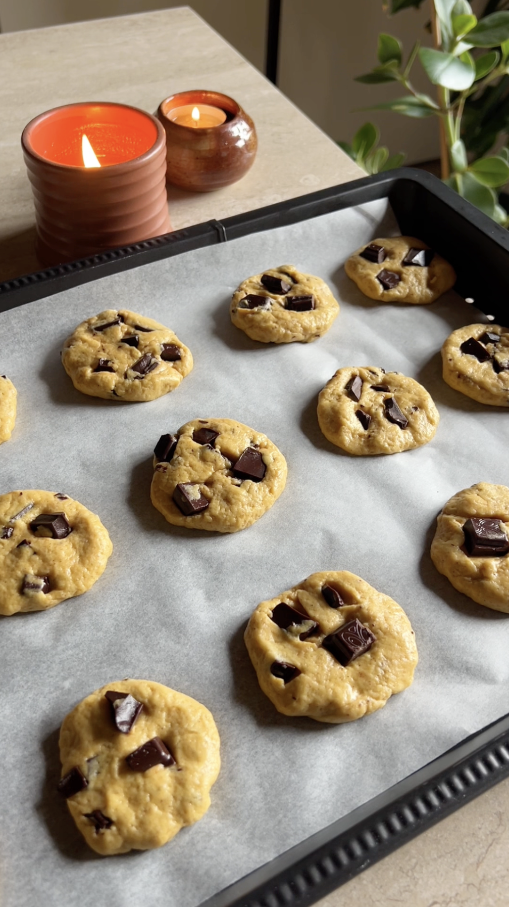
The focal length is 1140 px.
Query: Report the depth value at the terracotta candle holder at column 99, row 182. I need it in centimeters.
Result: 65.2
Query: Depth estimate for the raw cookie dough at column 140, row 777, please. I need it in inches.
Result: 20.3
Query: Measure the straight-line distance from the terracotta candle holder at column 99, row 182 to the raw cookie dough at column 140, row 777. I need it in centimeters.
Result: 33.4
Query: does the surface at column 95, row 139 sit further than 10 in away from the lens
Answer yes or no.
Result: Yes.
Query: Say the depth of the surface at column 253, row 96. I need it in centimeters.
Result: 85.8
